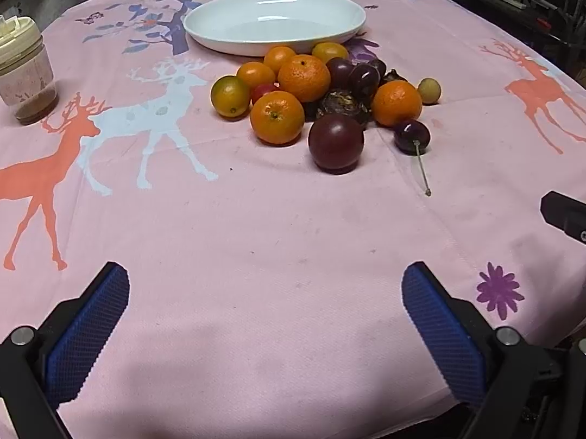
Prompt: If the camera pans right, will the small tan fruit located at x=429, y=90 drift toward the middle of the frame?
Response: Yes

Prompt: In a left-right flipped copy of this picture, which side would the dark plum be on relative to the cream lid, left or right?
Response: Left

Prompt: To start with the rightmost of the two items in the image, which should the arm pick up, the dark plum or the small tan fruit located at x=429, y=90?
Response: The small tan fruit

